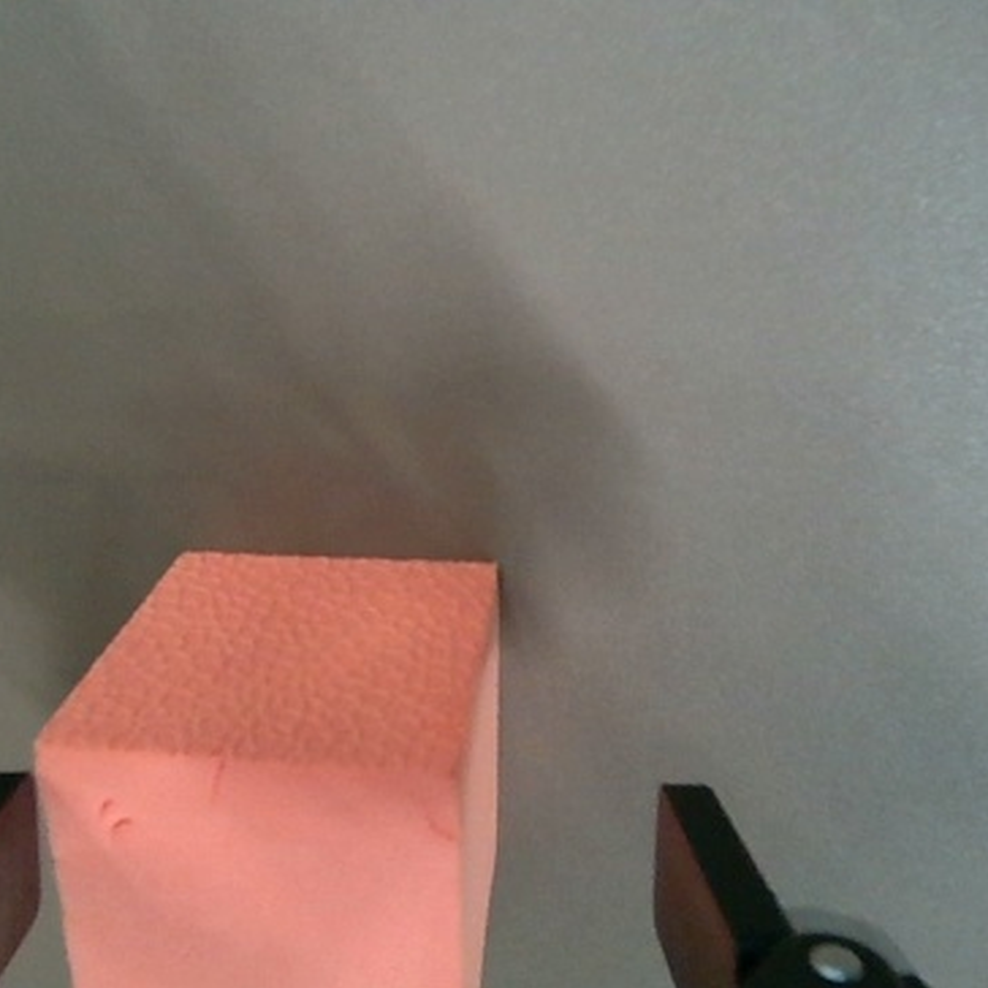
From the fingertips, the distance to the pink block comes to 3.9 centimetres.
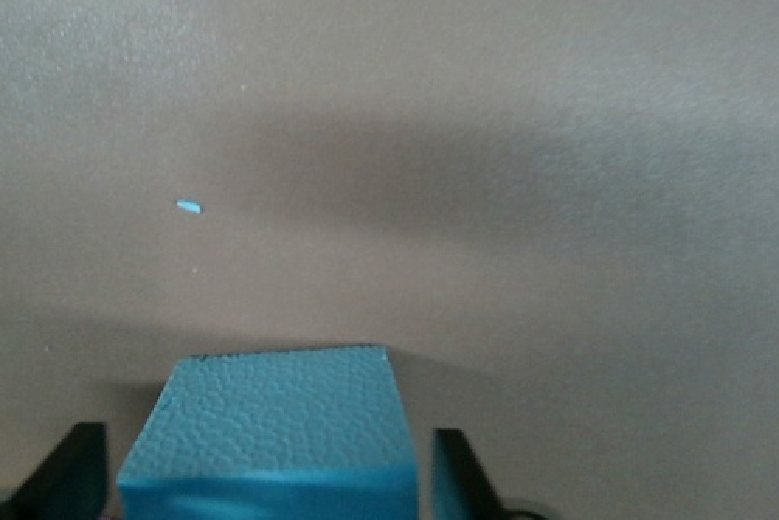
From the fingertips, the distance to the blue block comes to 4.9 centimetres.
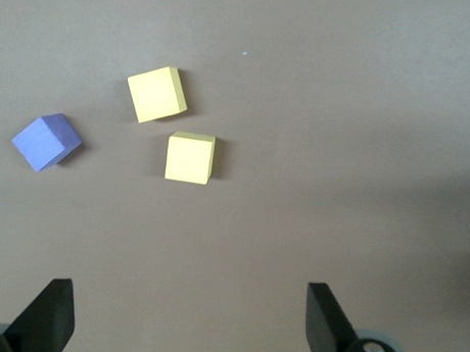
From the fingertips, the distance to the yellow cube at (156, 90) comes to 40.9 centimetres.
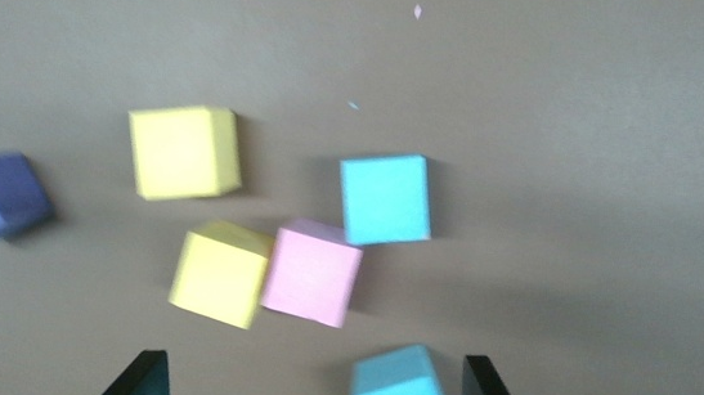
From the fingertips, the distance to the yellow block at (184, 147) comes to 25.2 centimetres.
